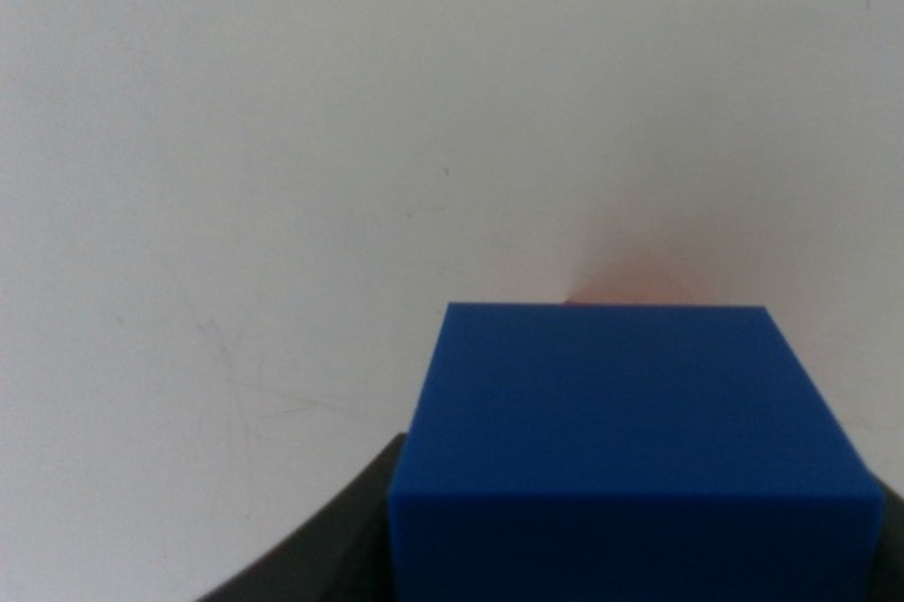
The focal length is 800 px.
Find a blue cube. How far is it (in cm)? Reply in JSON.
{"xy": [631, 468], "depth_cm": 10.3}
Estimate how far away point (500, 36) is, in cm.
22.8
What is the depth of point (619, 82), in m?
0.23
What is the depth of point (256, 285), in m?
0.23
